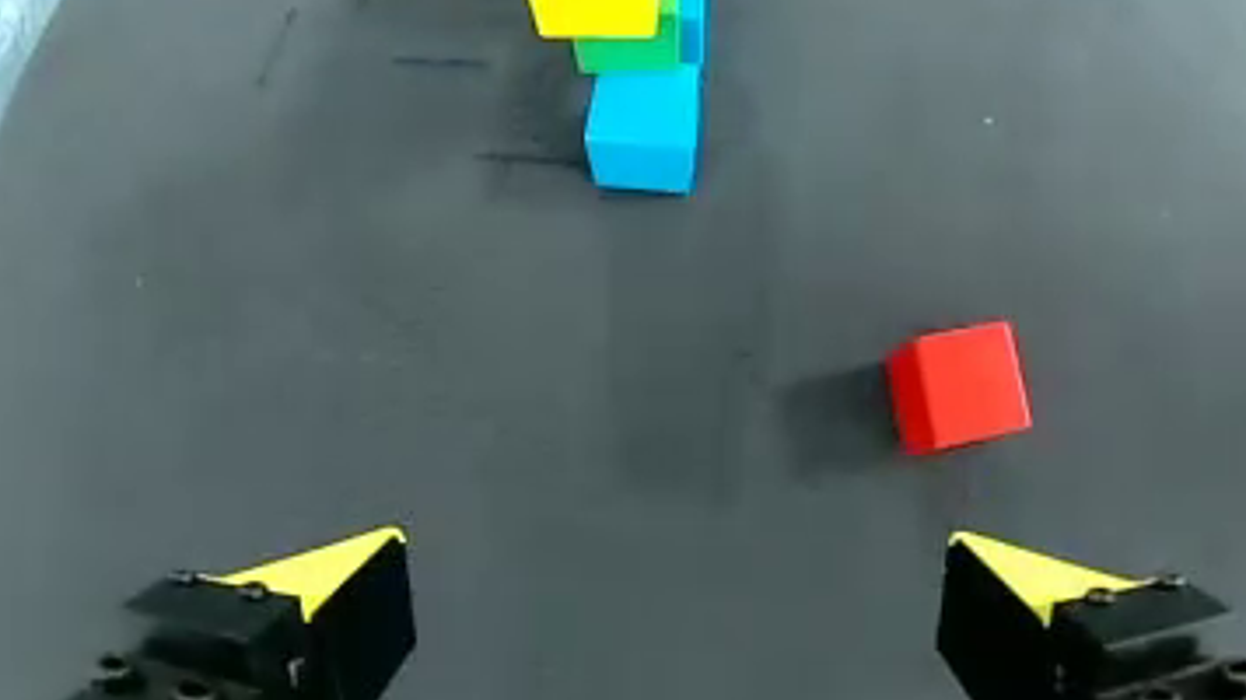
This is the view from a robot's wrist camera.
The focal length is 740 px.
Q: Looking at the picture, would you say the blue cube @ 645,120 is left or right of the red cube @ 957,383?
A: Left.
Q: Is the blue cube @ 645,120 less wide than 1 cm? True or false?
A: False.
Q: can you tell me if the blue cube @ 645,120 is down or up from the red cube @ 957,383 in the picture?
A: Up.
